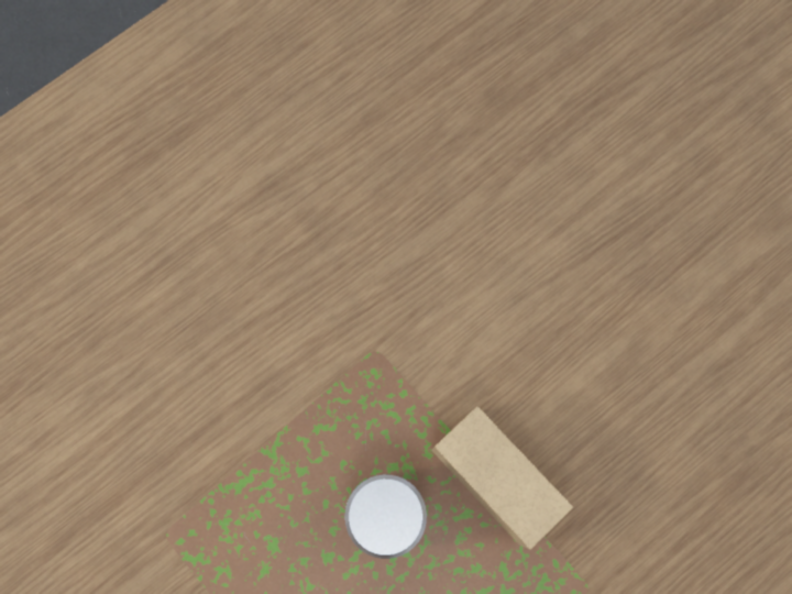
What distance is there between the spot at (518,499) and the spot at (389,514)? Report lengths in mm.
124 millimeters.

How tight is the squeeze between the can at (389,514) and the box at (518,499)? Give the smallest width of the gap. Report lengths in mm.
40 millimeters.

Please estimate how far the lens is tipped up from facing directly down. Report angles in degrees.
12°.

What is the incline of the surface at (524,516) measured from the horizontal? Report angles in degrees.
0°.

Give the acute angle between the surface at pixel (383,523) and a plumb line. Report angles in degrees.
90°.

